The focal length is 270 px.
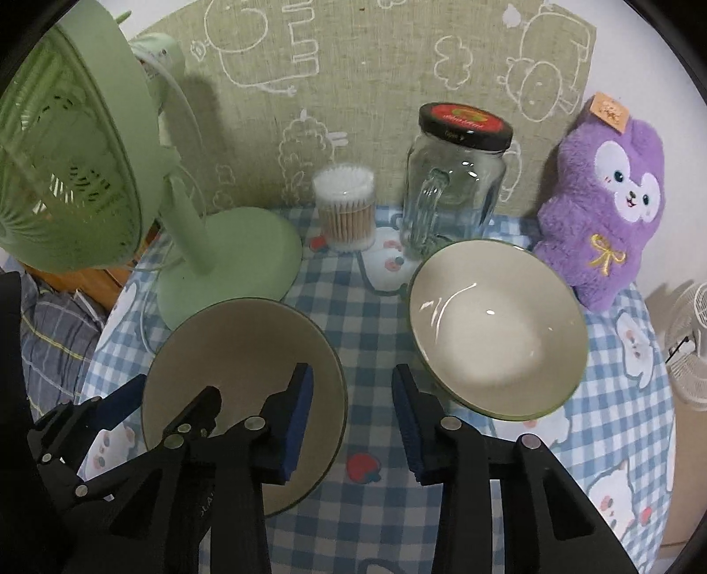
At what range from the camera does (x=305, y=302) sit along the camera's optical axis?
23.7 centimetres

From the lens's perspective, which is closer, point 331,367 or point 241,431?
point 241,431

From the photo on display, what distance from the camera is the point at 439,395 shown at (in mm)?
185

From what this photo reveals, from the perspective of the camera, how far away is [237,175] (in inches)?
10.95

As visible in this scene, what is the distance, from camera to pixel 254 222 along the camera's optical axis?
27.3cm

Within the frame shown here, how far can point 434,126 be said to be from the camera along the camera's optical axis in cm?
14.7

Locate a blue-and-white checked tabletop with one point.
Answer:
(367, 318)

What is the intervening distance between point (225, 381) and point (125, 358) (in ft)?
0.539

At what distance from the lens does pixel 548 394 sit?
12.0cm

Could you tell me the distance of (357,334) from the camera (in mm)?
218

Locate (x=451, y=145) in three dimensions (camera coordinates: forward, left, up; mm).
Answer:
(149, -65, 104)

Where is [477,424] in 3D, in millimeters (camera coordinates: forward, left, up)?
(170, -92, -88)

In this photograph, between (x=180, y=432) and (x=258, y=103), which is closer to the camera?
(x=180, y=432)

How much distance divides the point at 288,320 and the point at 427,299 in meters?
0.084

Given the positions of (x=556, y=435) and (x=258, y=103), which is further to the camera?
(x=258, y=103)

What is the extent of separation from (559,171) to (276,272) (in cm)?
30.1

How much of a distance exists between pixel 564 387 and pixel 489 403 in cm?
5.0

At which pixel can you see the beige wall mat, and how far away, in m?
[398, 88], 0.186 m

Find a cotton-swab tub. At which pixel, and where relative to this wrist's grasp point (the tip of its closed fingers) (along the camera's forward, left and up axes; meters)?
(347, 212), offset (0.094, 0.005, 0.114)

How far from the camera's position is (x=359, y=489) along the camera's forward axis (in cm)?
15.3

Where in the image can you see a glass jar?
[455,181]

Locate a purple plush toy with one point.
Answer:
(610,203)
